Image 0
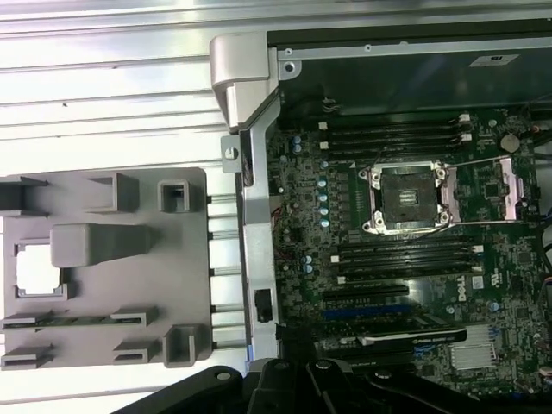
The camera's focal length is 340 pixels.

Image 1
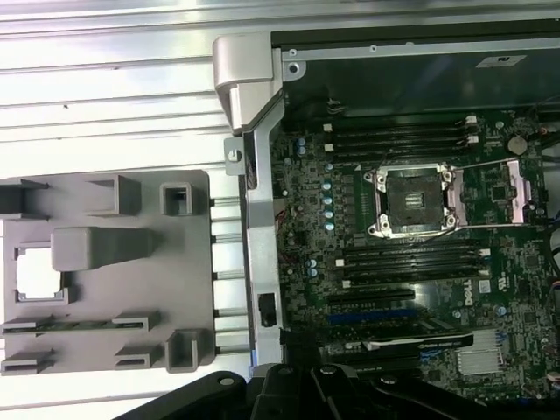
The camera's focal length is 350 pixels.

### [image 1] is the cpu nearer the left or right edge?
Left

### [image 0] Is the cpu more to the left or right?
Left

